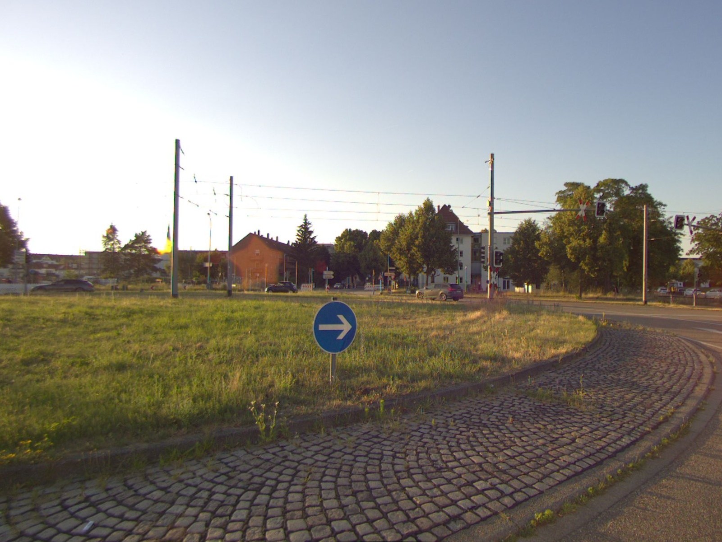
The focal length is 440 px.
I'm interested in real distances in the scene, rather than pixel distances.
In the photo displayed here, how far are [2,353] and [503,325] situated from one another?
1011cm

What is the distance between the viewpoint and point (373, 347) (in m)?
7.34

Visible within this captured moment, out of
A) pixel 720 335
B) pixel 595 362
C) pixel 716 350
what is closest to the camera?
pixel 595 362

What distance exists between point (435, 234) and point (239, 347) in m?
51.7

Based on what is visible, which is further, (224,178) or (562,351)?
(224,178)

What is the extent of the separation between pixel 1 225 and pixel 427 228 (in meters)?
54.7

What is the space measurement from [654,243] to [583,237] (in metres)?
22.9

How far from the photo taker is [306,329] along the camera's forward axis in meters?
5.00

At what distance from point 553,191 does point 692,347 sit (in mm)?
48756

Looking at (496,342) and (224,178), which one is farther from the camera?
(224,178)

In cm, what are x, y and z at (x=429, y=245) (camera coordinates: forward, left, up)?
(5549, -870, 303)

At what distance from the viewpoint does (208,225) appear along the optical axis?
62672 mm

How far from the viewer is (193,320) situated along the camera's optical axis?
10.3m

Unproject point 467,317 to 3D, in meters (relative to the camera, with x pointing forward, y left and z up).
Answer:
(13.87, -3.37, -1.42)

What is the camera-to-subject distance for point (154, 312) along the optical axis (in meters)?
11.9

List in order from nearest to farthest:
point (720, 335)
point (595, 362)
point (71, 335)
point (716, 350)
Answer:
point (595, 362) < point (71, 335) < point (716, 350) < point (720, 335)

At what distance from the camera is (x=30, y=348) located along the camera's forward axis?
267 inches

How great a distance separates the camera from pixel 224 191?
109ft

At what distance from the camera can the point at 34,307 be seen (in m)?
12.4

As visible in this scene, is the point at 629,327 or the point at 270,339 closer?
the point at 270,339

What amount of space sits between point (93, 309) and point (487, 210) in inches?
805

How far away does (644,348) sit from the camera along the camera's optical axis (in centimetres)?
894

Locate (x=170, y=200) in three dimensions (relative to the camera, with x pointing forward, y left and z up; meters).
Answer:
(24.77, 10.30, 3.66)
